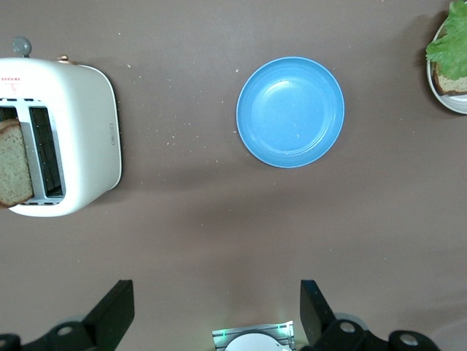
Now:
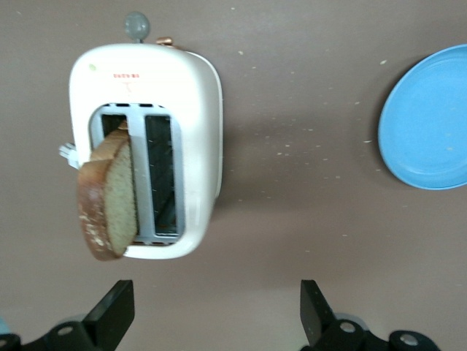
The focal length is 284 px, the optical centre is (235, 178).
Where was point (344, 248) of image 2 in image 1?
[232, 221]
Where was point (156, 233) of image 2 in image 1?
[47, 196]
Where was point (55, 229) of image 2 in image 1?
out of view
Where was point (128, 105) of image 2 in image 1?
[16, 100]
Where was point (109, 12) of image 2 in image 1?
[24, 36]
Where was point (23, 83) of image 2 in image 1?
out of view
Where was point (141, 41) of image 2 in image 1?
[26, 56]
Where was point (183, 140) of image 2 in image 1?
[56, 124]
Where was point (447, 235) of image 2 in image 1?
[313, 207]
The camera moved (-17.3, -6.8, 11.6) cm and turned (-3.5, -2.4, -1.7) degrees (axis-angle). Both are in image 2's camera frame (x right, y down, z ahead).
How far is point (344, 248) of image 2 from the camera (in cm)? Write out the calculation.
Match in image 1: (232, 221)
Lens distortion: small
With the camera's turn undone = (232, 221) rotated by (3.5, 2.4, 1.7) degrees = (243, 203)
Parallax in x = 243 − 344 = -101 px
Pixels from centre = 243 − 235 = 8 px
Depth = (focal length × move right − pixels from centre × move ahead) ÷ parallax = (284 × (-17.3) − 8 × 11.6) ÷ (-101) = (-4913.2 − 92.8) ÷ (-101) = -5006 ÷ (-101) = 49.6 cm
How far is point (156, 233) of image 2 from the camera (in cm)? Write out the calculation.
Match in image 1: (47, 196)
Lens distortion: small
With the camera's turn undone = (47, 196) rotated by (3.5, 2.4, 1.7) degrees = (64, 173)
Parallax in x = 64 − 156 = -92 px
Pixels from centre = 64 − 235 = -171 px
Depth = (focal length × move right − pixels from centre × move ahead) ÷ parallax = (284 × (-17.3) − (-171) × 11.6) ÷ (-92) = (-4913.2 − (-1983.6)) ÷ (-92) = -2929.6 ÷ (-92) = 31.8 cm
